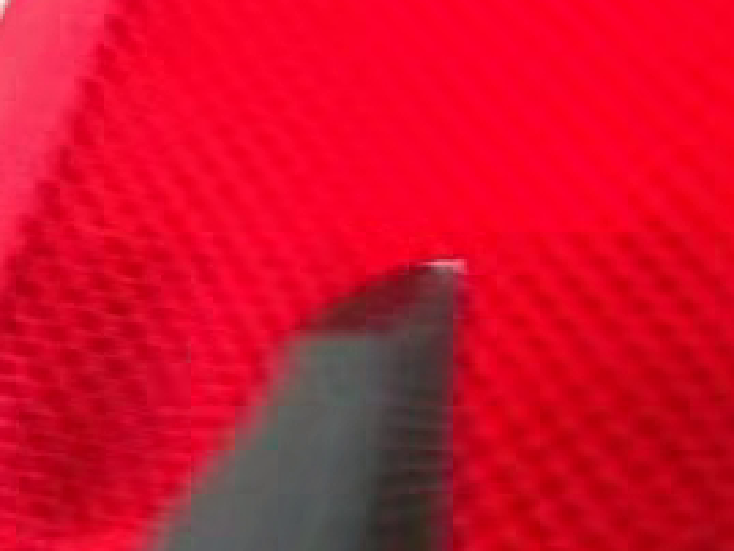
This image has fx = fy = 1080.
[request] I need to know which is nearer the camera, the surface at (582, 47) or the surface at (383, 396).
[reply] the surface at (383, 396)
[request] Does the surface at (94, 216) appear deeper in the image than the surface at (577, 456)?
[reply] yes
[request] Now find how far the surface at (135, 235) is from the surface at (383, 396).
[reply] 6.2 centimeters
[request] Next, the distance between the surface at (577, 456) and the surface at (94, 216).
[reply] 6.3 centimeters
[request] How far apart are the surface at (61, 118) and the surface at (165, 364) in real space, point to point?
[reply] 3.5 centimeters
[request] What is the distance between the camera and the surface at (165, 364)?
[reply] 12.2 centimeters
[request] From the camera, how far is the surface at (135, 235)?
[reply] 12.7 centimeters
